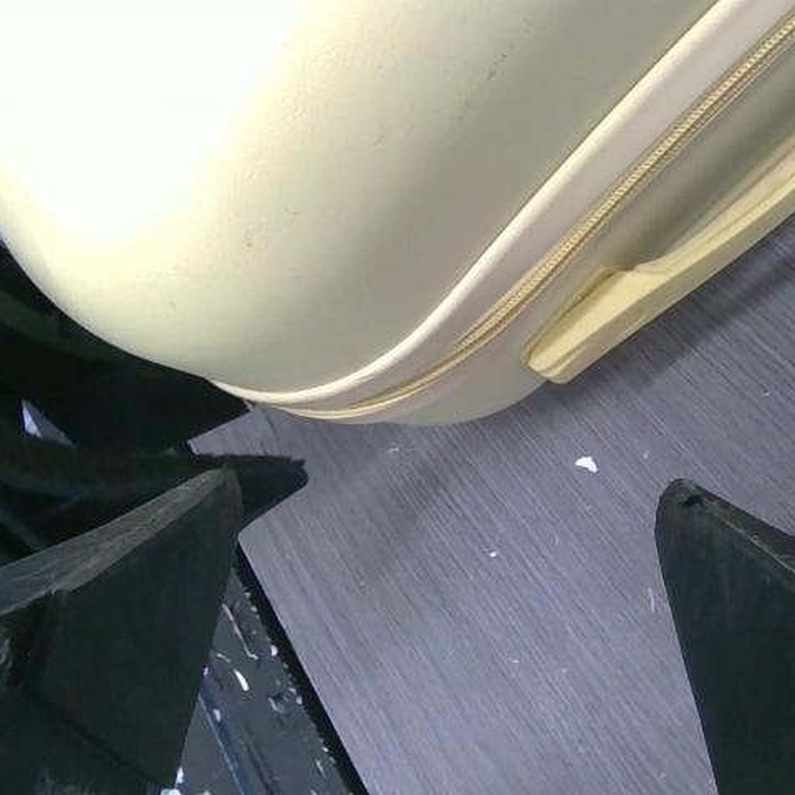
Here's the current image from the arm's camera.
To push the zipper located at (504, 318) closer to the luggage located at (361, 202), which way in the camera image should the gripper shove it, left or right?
Left
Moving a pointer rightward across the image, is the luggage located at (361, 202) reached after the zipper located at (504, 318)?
No
